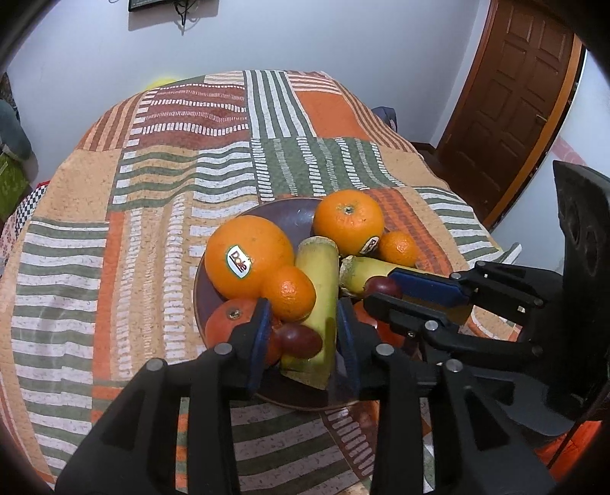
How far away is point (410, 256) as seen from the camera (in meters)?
0.190

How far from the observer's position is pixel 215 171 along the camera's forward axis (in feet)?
0.891

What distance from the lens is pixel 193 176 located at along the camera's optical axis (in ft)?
0.837

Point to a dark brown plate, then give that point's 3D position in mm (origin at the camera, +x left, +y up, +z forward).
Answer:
[289, 217], at (16, 28, 228)

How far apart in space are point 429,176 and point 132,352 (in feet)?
1.662

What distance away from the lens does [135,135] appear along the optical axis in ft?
0.826

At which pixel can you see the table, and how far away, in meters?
(114,213), 0.209 meters

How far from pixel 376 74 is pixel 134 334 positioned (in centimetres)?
165.6

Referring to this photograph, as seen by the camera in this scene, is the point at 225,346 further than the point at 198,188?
No

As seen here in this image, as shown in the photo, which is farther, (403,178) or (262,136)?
(403,178)

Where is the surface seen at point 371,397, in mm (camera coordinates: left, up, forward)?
(-22, -52, 65)

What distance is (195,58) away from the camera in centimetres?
73.3

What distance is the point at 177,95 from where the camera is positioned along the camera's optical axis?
30.6cm

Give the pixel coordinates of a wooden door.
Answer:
(514,106)

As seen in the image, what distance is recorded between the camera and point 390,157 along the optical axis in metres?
0.392

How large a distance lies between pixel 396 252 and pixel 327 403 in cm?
13.1

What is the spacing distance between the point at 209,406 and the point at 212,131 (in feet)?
1.218

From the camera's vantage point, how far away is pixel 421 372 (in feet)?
0.218

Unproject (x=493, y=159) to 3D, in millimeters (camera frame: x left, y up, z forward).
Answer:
(-1479, 683, 1321)

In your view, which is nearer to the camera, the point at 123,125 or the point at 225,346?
the point at 225,346
